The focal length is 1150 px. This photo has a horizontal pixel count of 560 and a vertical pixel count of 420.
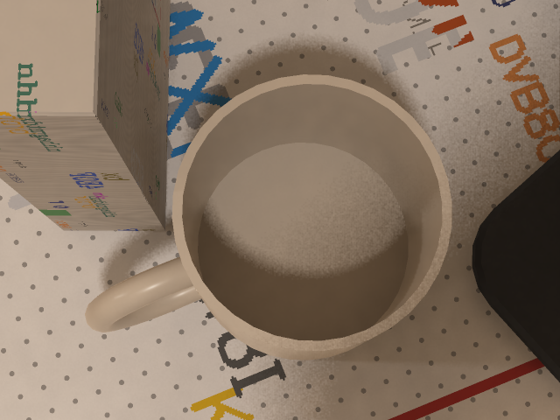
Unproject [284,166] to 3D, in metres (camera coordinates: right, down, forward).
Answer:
(0.002, -0.016, 0.429)

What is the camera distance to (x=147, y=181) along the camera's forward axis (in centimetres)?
36.1

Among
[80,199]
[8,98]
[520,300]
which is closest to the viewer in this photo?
[8,98]

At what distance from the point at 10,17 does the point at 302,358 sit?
7.45 inches

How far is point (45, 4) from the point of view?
256 millimetres

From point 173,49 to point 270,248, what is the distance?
0.086m

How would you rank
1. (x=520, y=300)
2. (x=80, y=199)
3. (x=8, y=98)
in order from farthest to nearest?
(x=520, y=300), (x=80, y=199), (x=8, y=98)

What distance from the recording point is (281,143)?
42.8 centimetres

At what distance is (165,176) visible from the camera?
0.428 metres

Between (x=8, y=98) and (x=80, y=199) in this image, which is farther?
(x=80, y=199)

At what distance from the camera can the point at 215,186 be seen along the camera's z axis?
425 millimetres

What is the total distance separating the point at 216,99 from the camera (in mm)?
437

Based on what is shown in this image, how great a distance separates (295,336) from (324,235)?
3.9cm

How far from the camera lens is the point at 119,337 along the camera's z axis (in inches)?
16.62

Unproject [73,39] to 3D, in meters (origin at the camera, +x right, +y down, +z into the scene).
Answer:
(-0.046, -0.038, 0.254)

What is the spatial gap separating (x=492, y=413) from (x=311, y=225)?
9.5 centimetres

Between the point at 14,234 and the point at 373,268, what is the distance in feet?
0.439

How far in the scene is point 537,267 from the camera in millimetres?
418

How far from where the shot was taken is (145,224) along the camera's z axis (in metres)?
0.411

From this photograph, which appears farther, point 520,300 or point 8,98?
point 520,300

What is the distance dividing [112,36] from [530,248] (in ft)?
0.663

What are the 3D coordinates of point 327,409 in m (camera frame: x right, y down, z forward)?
(0.017, 0.073, 0.419)
